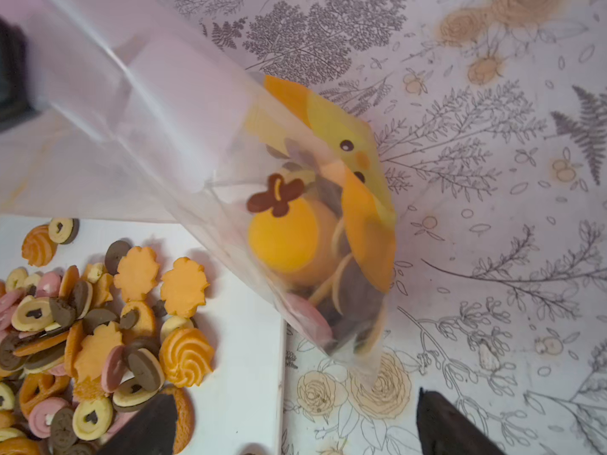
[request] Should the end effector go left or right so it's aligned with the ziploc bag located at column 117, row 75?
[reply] left
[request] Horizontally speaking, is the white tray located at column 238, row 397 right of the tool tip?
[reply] no
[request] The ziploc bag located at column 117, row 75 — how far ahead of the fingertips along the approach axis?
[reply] 1.1 cm
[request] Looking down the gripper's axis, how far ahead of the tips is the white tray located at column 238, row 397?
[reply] 7.8 cm
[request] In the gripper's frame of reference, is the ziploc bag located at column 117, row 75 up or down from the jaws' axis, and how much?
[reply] up: 9.2 cm
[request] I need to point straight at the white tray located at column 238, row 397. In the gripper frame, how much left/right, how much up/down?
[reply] left: 4.2 cm, down: 9.4 cm
